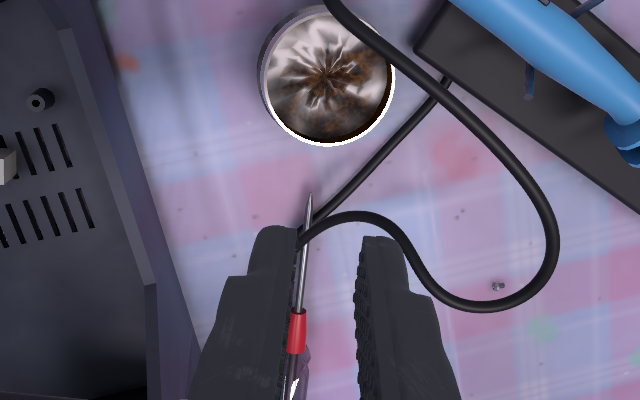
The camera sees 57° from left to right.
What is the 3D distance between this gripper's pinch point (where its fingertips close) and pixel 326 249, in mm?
137

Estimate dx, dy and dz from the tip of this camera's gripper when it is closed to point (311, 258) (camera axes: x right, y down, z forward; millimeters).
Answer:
(-6, 12, 138)

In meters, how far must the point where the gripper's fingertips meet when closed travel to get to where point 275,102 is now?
0.105

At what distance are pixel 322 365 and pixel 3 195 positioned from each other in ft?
0.594

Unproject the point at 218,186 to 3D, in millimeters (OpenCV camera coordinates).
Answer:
(-48, -6, 280)

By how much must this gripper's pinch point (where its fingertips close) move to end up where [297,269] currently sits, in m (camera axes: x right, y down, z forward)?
(-0.013, 0.018, 0.139)

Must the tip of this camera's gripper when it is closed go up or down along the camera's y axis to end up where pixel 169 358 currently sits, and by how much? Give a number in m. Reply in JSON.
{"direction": "down", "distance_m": 0.047}

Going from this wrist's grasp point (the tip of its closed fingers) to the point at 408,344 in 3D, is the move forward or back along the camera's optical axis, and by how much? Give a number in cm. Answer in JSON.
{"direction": "back", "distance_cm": 5.0}

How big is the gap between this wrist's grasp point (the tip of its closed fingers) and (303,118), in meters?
0.103

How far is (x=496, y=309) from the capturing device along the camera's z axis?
0.234m

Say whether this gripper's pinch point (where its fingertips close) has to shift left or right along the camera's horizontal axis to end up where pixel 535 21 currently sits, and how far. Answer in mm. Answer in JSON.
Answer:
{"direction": "right", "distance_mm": 77}

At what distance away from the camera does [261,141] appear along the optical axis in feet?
0.905

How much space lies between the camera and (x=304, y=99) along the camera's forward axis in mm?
249

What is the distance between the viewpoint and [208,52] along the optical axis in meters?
0.259

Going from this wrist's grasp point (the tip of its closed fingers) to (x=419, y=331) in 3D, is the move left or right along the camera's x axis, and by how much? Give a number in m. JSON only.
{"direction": "right", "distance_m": 0.018}

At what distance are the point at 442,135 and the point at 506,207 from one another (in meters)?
0.055

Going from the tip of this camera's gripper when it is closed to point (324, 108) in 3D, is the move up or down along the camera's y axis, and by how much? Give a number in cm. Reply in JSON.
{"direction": "up", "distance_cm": 5.7}

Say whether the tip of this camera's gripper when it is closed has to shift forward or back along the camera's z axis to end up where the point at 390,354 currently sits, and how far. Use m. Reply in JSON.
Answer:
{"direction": "back", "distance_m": 0.052}

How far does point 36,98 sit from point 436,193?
187 millimetres

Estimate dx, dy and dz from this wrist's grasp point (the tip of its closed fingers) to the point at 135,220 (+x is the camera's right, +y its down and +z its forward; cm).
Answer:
(-7.5, -0.9, 7.1)
